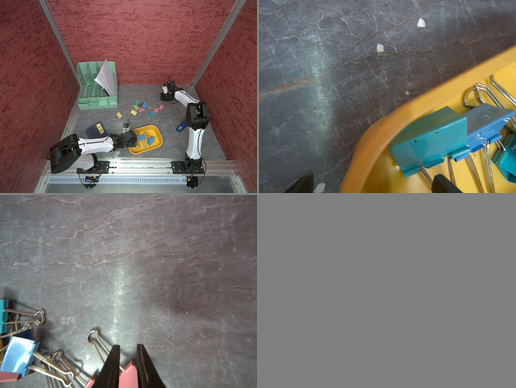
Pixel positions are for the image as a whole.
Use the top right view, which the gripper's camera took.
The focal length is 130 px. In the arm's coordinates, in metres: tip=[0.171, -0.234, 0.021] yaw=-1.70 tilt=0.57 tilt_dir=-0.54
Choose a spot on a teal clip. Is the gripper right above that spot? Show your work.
Teal clip: at (430, 141)
Spot straight below the gripper: (369, 176)
Offset right in the picture: about 0.038 m
Offset up in the picture: about 0.028 m
Picture right, in the arm's axes = (cos(yaw), sin(yaw)) = (cos(-1.70), sin(-1.70)) = (-0.129, -0.992)
Picture up, in the arm's axes = (-sin(yaw), cos(yaw)) = (0.992, -0.129)
Move = offset right * picture right + offset up * picture up = 0.038 * (-0.129, -0.992) + 0.028 * (0.992, -0.129) = (0.023, -0.041) m
Target = tip + move = (0.171, -0.234) + (0.023, -0.041) = (0.194, -0.275) m
Distance to move = sqrt(0.023^2 + (-0.041)^2) = 0.047 m
Lined up (within 0.02 m)? 0.047 >= 0.02, so no
